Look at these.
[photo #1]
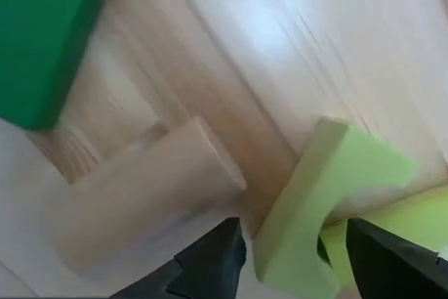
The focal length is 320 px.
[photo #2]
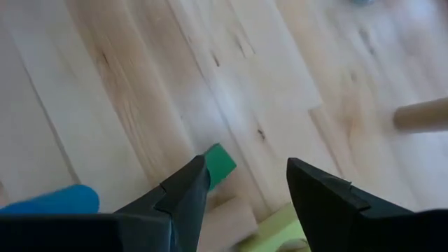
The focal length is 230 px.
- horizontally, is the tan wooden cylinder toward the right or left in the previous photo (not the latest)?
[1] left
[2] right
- 1
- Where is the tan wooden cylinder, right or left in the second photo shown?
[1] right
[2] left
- 1
